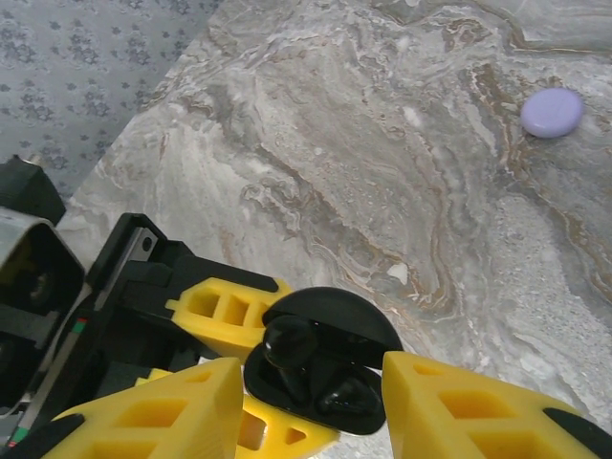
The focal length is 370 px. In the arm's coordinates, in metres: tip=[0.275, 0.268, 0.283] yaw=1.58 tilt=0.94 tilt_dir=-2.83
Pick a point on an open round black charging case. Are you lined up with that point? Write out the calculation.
Open round black charging case: at (329, 320)
Where the gripper would land if lowered straight down: (337, 375)
Error right in the picture: about 0.001 m
Error up in the picture: about 0.015 m
Picture right, in the arm's axes = (cos(yaw), sin(yaw)) = (cos(1.58), sin(1.58)) = (-0.009, 1.000)
Picture up, in the arm's axes = (-sin(yaw), cos(yaw)) = (-1.000, -0.009)
Move = error right * picture right + error up * picture up = 0.001 * (-0.009, 1.000) + 0.015 * (-1.000, -0.009) = (-0.015, 0.001) m
New position = tip + move = (0.275, 0.268) + (-0.015, 0.001) = (0.260, 0.269) m
Length of the move = sqrt((-0.015)^2 + 0.001^2) = 0.015 m
Lined up (within 0.02 m)? 0.015 < 0.02, so yes
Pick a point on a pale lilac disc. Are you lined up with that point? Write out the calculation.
Pale lilac disc: at (552, 111)
Where the gripper would land if lowered straight down: (337, 375)
Error right in the picture: about 0.148 m
Error up in the picture: about 0.232 m
Picture right, in the arm's axes = (cos(yaw), sin(yaw)) = (cos(1.58), sin(1.58)) = (-0.009, 1.000)
Picture up, in the arm's axes = (-sin(yaw), cos(yaw)) = (-1.000, -0.009)
Move = error right * picture right + error up * picture up = 0.148 * (-0.009, 1.000) + 0.232 * (-1.000, -0.009) = (-0.233, 0.146) m
New position = tip + move = (0.275, 0.268) + (-0.233, 0.146) = (0.042, 0.414) m
Length of the move = sqrt((-0.233)^2 + 0.146^2) = 0.275 m
Lined up (within 0.02 m)? 0.275 >= 0.02, so no
